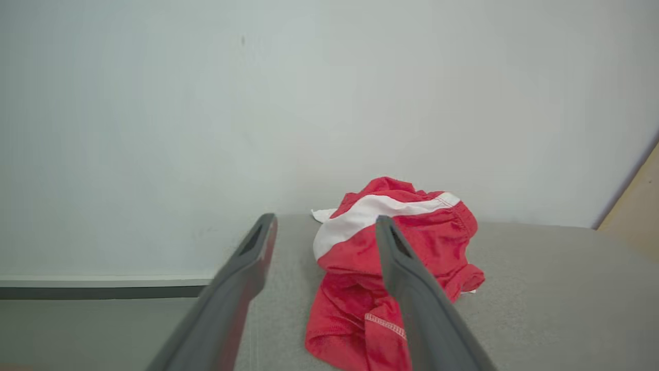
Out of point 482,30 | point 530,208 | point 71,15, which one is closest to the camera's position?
point 71,15

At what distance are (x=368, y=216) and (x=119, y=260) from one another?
59.2 centimetres

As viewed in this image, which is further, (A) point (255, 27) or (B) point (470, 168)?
(B) point (470, 168)

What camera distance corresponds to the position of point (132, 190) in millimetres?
481

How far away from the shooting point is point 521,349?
25.0 cm

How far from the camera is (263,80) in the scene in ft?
1.472

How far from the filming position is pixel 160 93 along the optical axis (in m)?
0.418

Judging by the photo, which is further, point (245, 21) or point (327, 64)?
point (327, 64)

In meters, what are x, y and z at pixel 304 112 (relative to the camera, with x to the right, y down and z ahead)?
(-0.045, -0.183, 0.493)

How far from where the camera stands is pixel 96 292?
22.06 inches

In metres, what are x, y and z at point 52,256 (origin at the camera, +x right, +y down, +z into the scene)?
(-0.583, 0.112, 0.499)

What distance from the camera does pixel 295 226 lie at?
1.329ft

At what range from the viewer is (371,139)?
557mm

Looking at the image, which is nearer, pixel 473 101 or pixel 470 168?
pixel 473 101

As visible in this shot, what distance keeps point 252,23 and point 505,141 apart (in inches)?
26.08

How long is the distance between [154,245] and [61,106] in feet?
0.997

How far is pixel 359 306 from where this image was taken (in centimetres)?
25.6

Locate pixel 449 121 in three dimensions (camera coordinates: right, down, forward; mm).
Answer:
(287, -196, 582)

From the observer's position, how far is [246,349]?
24.4 cm

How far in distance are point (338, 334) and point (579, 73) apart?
0.877m

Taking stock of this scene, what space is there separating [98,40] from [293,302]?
0.486 m

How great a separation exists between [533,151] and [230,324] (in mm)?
902

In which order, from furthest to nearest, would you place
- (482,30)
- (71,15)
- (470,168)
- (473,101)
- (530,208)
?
1. (530,208)
2. (470,168)
3. (473,101)
4. (482,30)
5. (71,15)
